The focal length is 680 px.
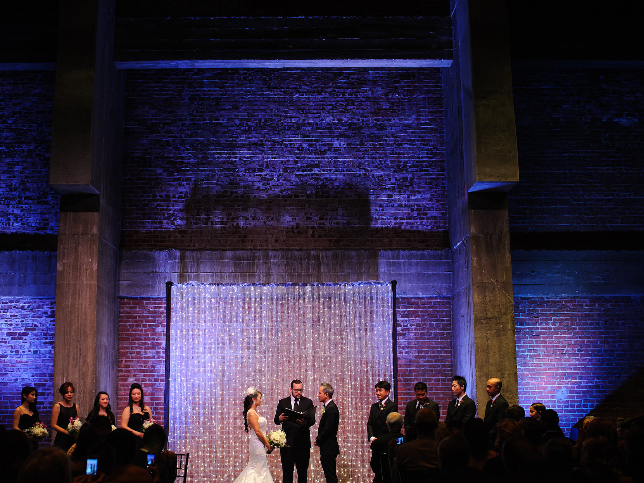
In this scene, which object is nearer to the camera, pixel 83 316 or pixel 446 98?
pixel 83 316

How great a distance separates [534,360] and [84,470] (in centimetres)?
800

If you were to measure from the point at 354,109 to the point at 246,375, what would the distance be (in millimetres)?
4598

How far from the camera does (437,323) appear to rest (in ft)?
34.9

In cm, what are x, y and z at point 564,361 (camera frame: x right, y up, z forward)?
(368, -184, 1065)

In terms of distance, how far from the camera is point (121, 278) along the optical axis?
34.0 feet

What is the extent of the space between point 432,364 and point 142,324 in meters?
4.50

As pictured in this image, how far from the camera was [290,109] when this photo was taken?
1114 cm

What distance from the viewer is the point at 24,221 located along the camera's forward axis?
408 inches

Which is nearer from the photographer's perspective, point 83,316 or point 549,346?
point 83,316

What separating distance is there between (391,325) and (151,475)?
5.96 m

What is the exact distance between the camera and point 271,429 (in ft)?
33.4

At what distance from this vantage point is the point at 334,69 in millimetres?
11280

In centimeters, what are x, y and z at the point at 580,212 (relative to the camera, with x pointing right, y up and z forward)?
(407, 46, 1110)

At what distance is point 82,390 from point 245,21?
5.90 meters

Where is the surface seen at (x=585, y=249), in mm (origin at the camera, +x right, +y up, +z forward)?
(4068, -133, 10890)

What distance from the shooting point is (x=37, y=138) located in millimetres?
10554

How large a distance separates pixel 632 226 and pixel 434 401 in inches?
168

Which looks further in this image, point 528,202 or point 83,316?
point 528,202

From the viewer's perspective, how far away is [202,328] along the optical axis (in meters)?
10.4

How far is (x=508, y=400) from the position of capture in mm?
8861
